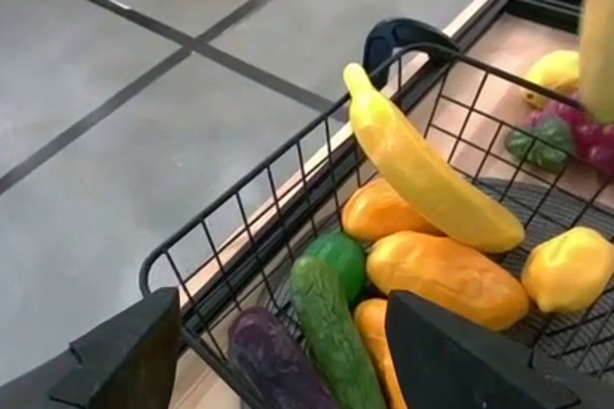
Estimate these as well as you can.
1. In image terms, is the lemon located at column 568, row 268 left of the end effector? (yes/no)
No
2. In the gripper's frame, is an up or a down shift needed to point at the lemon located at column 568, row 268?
down
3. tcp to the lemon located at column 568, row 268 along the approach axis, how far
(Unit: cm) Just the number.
18.4
